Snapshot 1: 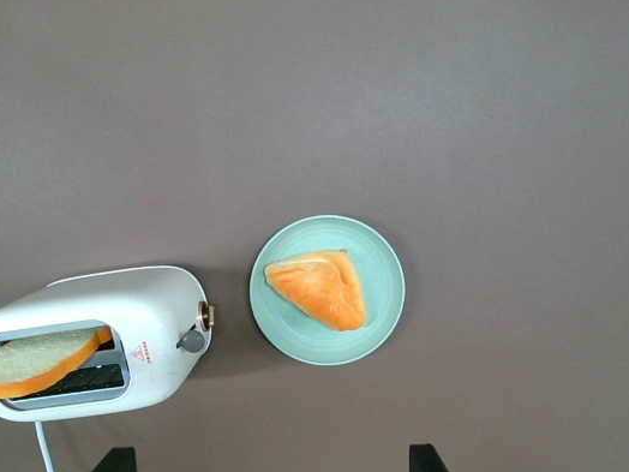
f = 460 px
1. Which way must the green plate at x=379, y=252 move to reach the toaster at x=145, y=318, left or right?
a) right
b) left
b) left
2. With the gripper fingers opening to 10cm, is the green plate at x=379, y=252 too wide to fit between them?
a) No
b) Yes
b) Yes
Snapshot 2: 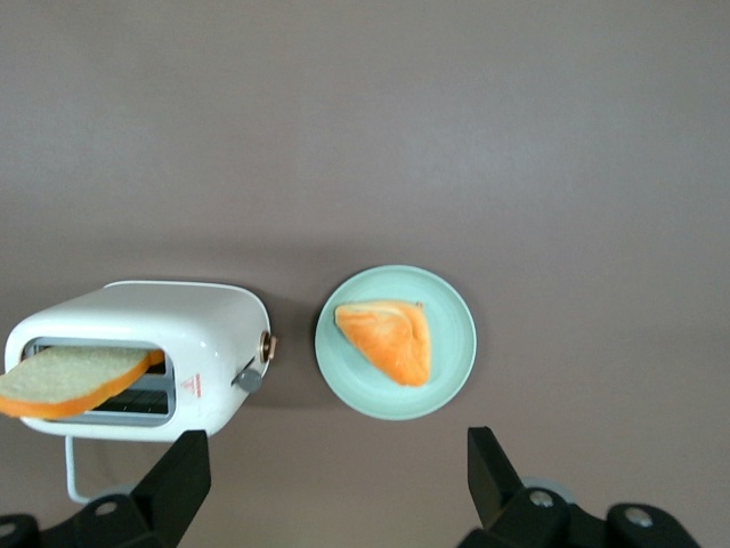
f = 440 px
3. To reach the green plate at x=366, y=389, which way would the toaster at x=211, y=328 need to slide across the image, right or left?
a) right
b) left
a) right
